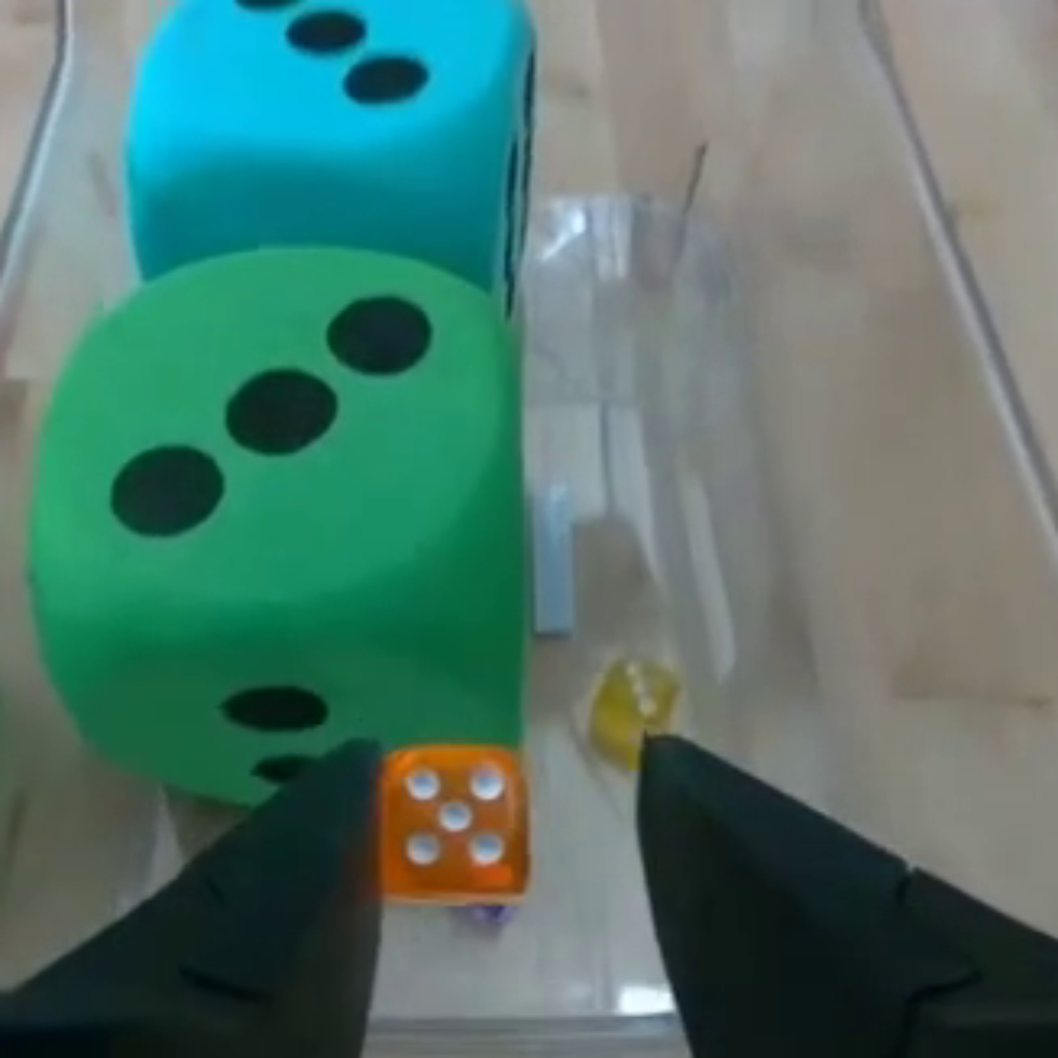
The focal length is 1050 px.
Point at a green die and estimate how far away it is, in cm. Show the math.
Pixel: (279, 577)
Edges: (33, 527), (522, 527)
Apparent size = 522 - 33 = 489 px
Real size ~ 7.2 cm
Depth = focal length * real size / apparent size = 1050 * 7.2 / 489 = 15.5 cm
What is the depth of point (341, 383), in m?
0.165
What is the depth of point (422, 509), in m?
0.151
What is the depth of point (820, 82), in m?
0.334
